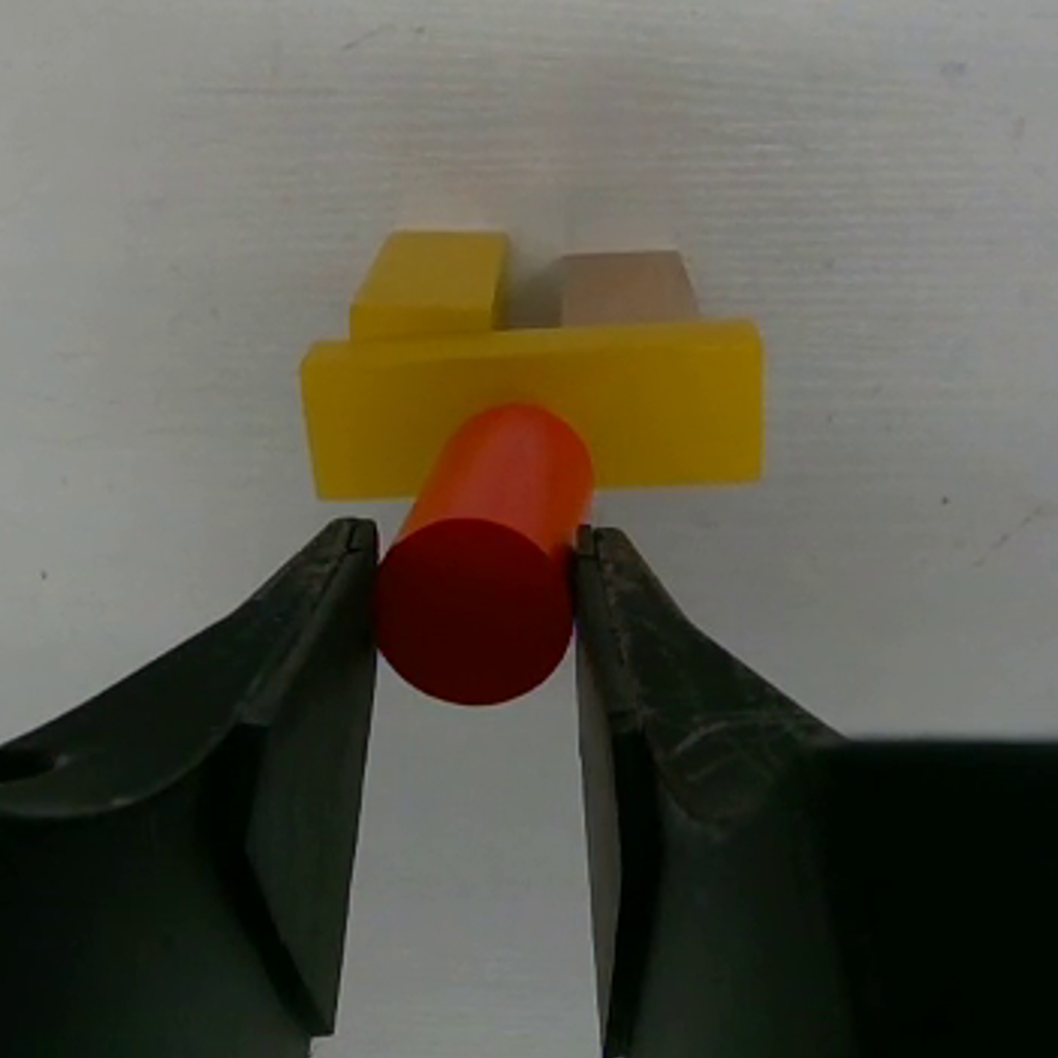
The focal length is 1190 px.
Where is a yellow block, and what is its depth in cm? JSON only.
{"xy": [667, 399], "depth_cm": 19.2}
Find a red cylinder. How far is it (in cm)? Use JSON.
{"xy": [471, 589], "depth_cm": 13.5}
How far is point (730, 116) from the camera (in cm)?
23.5
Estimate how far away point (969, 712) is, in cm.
28.8
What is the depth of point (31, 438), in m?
0.270
